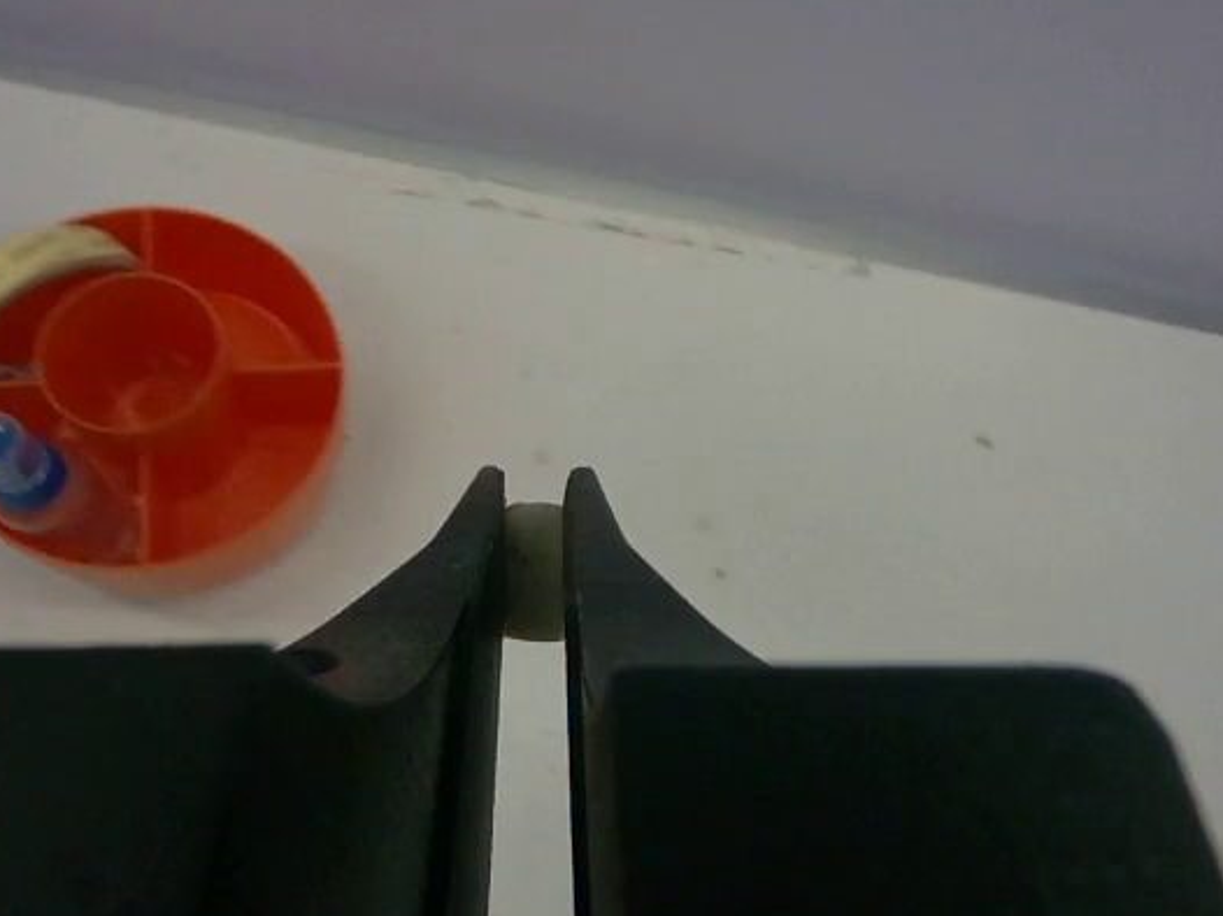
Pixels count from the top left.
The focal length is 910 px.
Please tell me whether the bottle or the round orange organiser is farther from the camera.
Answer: the round orange organiser
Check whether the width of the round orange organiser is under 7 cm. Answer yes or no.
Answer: no
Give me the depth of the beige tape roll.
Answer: 32.3 cm
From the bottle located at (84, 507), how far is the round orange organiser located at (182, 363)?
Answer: 7.2 cm
